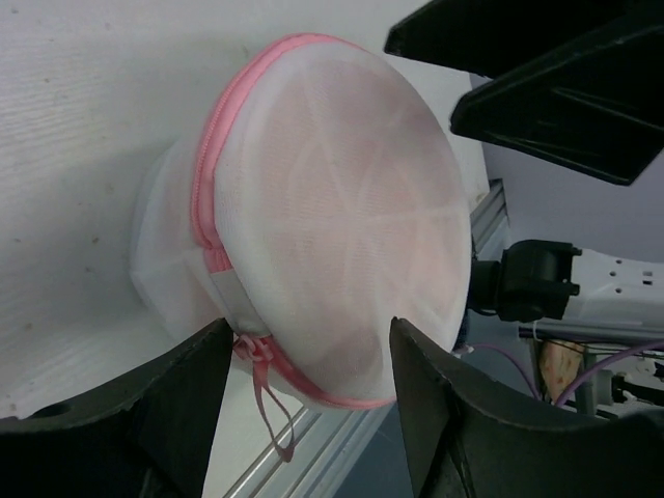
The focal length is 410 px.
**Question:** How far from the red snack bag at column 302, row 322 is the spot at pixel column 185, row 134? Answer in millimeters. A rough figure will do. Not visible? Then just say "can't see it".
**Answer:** can't see it

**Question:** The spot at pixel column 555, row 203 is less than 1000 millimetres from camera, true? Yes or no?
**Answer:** Yes.

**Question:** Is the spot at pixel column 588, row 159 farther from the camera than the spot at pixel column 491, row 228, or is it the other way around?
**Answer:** The spot at pixel column 491, row 228.

